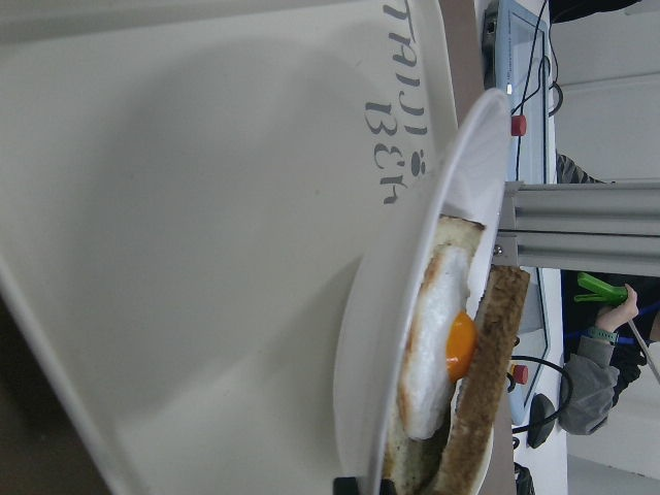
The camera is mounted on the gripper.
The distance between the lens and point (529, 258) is 37.6 cm.
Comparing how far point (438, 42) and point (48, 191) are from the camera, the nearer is point (48, 191).
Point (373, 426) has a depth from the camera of 14.5 cm.
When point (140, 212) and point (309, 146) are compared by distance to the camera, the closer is point (140, 212).
